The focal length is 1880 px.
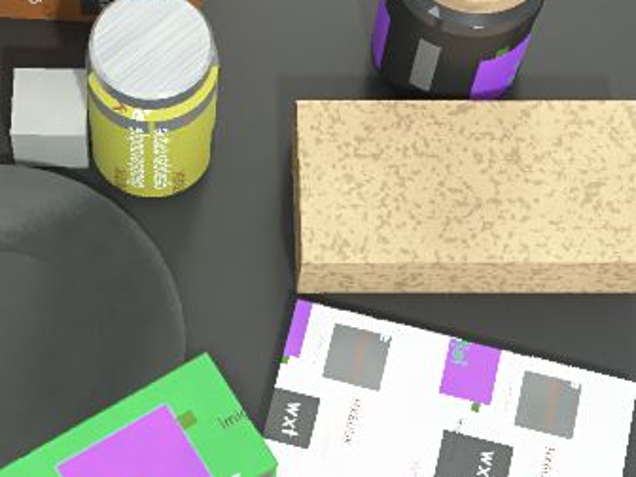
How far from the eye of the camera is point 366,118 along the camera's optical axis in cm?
96.0

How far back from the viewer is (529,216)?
0.95m

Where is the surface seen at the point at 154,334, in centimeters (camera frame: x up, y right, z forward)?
(-4.8, -8.2, 93.6)

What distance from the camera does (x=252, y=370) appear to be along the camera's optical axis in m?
0.95

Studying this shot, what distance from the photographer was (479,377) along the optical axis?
3.083ft

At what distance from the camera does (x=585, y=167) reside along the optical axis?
95.9 centimetres

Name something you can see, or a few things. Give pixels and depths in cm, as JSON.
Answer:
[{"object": "jar", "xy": [152, 93], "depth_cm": 87.6}, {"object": "block", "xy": [50, 118], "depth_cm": 95.2}]

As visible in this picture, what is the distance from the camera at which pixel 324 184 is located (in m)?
0.94

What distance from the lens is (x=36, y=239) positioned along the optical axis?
0.96 meters

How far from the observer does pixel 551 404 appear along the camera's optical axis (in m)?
0.94
